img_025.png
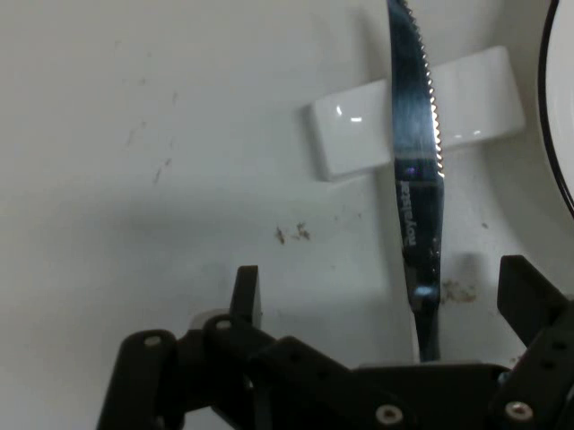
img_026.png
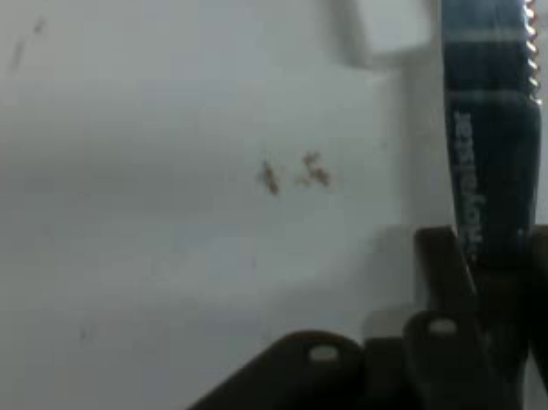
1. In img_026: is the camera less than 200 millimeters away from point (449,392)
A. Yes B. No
A
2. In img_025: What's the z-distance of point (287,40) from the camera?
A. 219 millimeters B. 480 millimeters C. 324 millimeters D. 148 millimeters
A
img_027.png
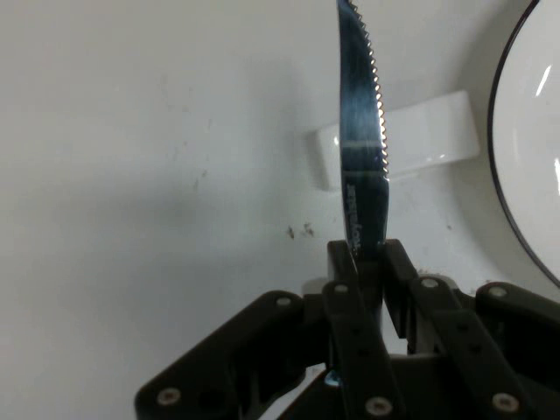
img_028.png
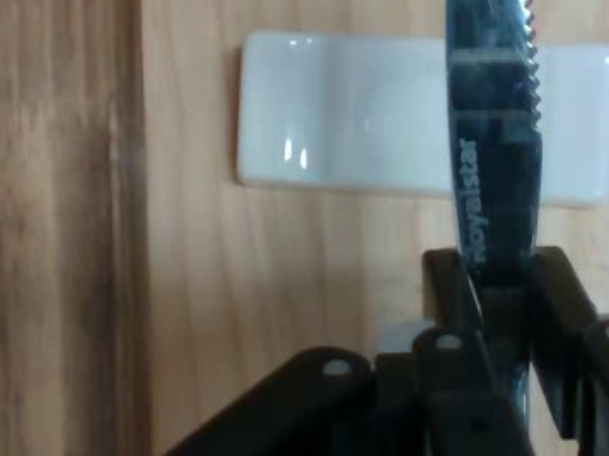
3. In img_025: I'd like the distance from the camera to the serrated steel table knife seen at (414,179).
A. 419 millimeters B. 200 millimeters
B
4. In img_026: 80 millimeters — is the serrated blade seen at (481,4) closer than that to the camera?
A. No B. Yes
A
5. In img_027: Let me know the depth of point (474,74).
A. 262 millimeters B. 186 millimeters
A
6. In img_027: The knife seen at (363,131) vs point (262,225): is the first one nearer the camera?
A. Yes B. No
A
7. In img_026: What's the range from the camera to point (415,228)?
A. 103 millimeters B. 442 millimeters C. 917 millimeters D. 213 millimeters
D
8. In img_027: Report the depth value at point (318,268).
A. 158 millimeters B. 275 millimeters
B
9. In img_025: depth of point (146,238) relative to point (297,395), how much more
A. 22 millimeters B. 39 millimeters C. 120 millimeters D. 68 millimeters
C
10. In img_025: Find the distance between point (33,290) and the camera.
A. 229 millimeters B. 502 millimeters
A
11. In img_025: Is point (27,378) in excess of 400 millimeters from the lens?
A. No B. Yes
A
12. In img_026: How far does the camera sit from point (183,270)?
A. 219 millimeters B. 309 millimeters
A
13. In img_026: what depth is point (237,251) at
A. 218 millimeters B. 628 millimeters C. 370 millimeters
A
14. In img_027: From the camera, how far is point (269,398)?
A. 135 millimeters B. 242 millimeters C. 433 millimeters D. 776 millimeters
A
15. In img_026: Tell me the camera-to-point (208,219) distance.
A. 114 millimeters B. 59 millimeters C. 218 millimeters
C
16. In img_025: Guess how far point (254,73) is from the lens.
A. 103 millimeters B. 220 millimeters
B
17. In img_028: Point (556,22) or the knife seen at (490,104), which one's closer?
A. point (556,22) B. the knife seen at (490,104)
B
